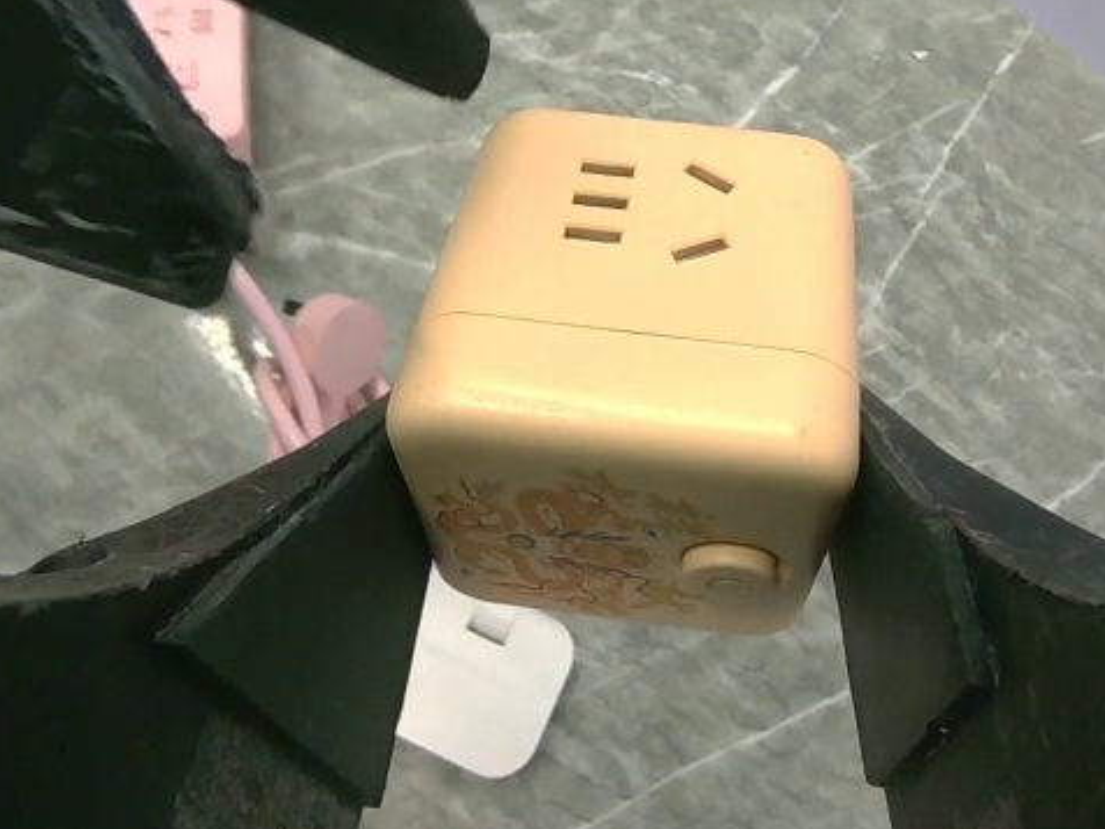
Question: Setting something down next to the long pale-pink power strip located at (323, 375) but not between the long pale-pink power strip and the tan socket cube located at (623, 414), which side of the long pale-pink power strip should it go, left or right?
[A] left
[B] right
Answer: [A] left

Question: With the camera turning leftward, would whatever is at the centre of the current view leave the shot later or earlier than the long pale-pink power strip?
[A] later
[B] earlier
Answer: [B] earlier

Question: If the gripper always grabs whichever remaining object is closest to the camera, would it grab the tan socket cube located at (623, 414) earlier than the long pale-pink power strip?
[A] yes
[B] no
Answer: [A] yes

